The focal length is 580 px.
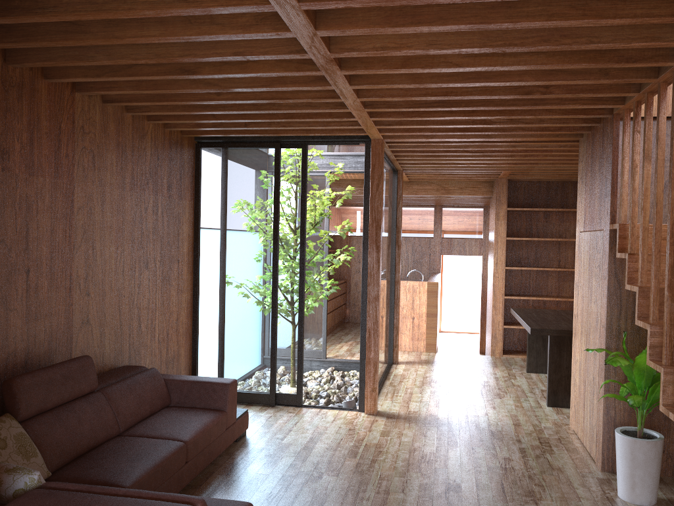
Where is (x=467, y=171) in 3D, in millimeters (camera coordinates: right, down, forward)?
(1420, -993, 6843)

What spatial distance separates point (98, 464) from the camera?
2872 millimetres

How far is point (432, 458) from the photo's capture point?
12.8 ft

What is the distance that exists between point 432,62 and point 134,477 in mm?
2449

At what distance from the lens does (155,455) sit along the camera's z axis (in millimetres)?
3032

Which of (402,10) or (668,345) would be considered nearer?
(402,10)

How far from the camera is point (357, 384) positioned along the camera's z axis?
647 centimetres

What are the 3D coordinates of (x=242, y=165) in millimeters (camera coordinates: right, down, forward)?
(-903, -792, 5067)

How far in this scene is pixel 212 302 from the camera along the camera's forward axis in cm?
514

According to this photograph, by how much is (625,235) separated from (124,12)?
295cm

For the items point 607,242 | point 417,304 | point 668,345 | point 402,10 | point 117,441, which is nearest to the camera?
point 402,10

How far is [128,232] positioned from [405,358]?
165 inches

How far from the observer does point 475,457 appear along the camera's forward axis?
3958 mm

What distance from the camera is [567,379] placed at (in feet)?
17.1

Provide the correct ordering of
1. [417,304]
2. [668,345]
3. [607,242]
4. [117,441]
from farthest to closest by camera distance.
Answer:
[417,304]
[607,242]
[117,441]
[668,345]

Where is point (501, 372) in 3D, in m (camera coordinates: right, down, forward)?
(1.75, 1.31, 6.61)

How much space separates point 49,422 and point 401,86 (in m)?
2.50

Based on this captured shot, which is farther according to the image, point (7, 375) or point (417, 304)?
point (417, 304)

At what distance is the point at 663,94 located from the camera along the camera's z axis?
9.78ft

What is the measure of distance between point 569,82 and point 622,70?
0.26 metres

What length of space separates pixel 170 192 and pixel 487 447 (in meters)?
3.10

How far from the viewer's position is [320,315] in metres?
7.11

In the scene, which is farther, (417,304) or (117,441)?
(417,304)
